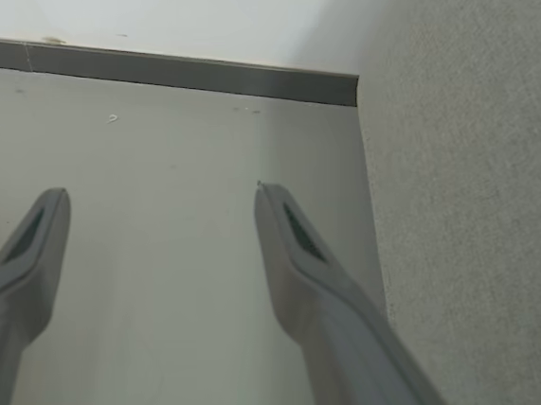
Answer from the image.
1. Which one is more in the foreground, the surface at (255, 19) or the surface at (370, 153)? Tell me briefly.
The closer one is the surface at (370, 153).
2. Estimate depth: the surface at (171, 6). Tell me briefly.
Around 457 millimeters.
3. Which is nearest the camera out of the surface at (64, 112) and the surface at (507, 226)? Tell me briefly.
The surface at (507, 226) is nearer.
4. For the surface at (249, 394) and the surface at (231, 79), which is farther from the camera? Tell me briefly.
The surface at (231, 79), it's more distant.
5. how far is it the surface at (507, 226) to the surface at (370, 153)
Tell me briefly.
Around 167 millimeters, point to point.
